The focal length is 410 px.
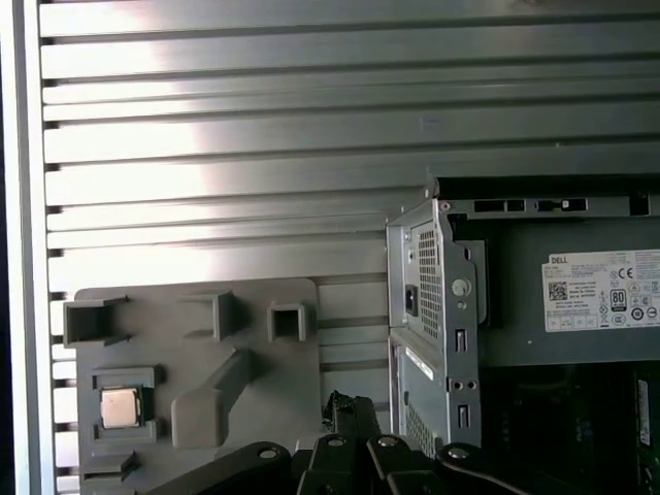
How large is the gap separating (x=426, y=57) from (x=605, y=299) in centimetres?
27.4

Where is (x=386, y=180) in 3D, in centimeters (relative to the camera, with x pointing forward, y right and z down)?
(38.1, 5.2, -6.7)

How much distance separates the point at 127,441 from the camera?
1.145ft

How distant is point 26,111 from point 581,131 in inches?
20.61

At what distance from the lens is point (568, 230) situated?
22.2cm

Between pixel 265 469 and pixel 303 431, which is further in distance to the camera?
pixel 303 431

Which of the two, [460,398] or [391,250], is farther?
[391,250]

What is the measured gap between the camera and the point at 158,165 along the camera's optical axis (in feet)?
1.236

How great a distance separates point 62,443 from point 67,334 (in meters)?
0.119

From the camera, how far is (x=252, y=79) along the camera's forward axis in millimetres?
381

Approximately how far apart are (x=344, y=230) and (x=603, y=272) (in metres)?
0.210

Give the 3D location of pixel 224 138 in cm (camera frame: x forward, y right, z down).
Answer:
(37.9, -9.9, -10.6)

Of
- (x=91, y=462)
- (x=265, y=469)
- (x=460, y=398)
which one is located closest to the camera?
(x=265, y=469)

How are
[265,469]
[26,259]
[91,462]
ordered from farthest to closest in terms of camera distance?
[26,259], [91,462], [265,469]

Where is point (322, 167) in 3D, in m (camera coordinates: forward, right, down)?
(0.380, -0.008, -0.079)

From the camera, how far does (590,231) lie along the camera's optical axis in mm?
223

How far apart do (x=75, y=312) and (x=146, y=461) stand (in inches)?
5.78

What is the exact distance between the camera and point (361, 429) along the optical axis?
0.132 meters

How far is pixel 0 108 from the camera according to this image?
1.260 ft

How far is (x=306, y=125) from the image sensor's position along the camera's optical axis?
0.381 m

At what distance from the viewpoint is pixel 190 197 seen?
376 mm

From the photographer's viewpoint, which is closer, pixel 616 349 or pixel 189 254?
pixel 616 349

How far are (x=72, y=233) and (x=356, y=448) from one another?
0.364 m
